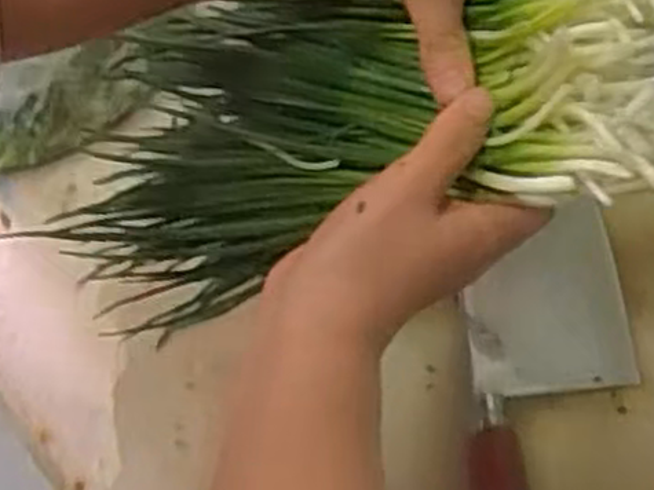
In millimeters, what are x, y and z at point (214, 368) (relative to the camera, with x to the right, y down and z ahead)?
(-69, 79, 668)

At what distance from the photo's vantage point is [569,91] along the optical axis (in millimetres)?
374

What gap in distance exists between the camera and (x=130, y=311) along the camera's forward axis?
698mm

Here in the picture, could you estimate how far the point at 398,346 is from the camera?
62.7cm

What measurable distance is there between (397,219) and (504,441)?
0.214 meters

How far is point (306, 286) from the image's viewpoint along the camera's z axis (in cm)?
38.2

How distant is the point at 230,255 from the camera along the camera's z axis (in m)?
0.506

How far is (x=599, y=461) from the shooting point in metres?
0.555

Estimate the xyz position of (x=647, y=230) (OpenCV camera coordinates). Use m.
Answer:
(0.208, -0.009, 0.633)

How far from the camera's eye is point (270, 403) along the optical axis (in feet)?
1.280

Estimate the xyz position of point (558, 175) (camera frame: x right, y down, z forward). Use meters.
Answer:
(0.088, -0.026, 0.375)

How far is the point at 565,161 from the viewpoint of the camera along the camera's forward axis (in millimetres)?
373

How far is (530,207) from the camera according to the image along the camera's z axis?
40.6cm

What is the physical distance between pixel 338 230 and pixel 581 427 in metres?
0.261

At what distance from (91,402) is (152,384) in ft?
0.135

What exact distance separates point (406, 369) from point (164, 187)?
0.194 metres

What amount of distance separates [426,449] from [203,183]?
21.2 cm
